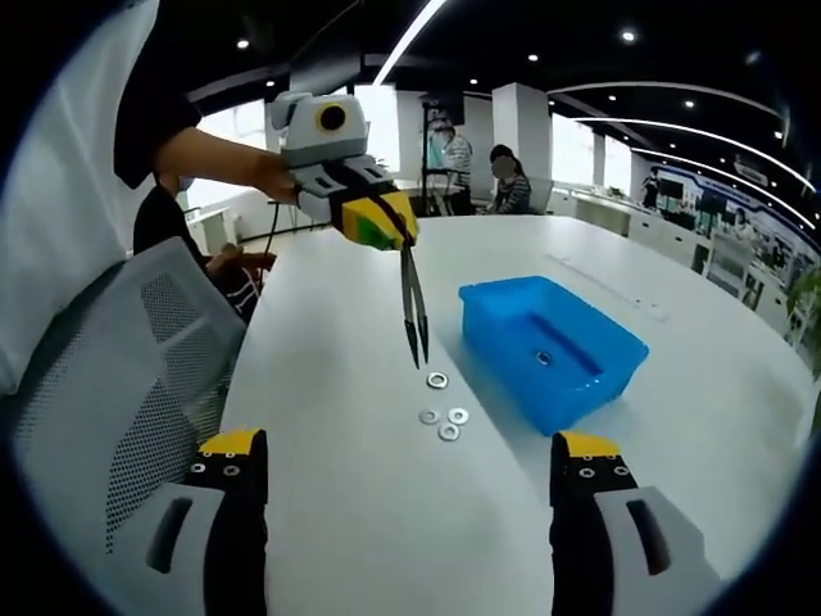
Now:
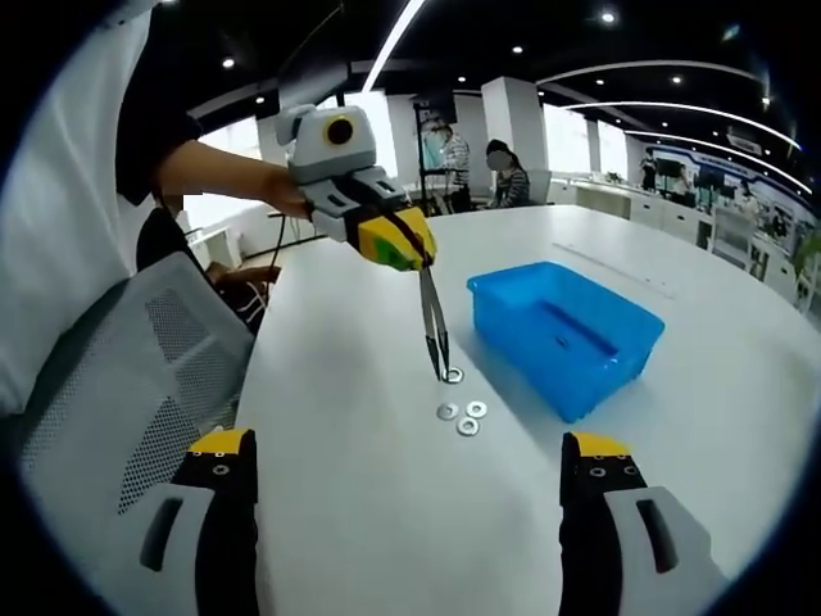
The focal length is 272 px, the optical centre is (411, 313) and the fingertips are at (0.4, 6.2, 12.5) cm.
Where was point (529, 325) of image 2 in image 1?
[516, 338]
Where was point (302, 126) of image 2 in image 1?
[296, 111]
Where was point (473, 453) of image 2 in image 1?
[453, 459]
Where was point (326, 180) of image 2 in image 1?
[316, 164]
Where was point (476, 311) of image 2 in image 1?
[466, 319]
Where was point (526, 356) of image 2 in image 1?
[511, 368]
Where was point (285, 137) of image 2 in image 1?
[280, 122]
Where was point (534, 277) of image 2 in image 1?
[524, 291]
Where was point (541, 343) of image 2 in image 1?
[527, 357]
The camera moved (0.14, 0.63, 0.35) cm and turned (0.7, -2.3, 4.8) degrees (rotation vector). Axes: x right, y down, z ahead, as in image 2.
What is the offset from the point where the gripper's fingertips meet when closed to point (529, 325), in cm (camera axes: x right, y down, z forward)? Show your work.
Match in image 1: (516, 338)
Lens distortion: small
Without the rotation = (516, 338) rotated by (-0.7, 2.3, -4.8) degrees = (531, 332)
Disparity in y = 332 − 325 = 7 px, too small to triangulate
Depth by eye ≈ 18.7 cm
Right of the camera ≈ 8.7 cm
Down from the camera ≈ 0.9 cm
From the fingertips = (right, down, depth) − fingertips = (8.7, 0.9, 18.7) − (0.4, 6.2, 12.5) = (8.3, -5.3, 6.2) cm
Between the fingers? no
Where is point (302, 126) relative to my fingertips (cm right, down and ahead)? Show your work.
Match in image 1: (296, 111)
Lens distortion: too large to triangulate
Depth by eye ≈ 16.8 cm
Right of the camera ≈ -8.9 cm
Down from the camera ≈ -15.2 cm
From the fingertips = (right, down, depth) − fingertips = (-8.9, -15.2, 16.8) − (0.4, 6.2, 12.5) = (-9.3, -21.4, 4.3) cm
Between the fingers? no
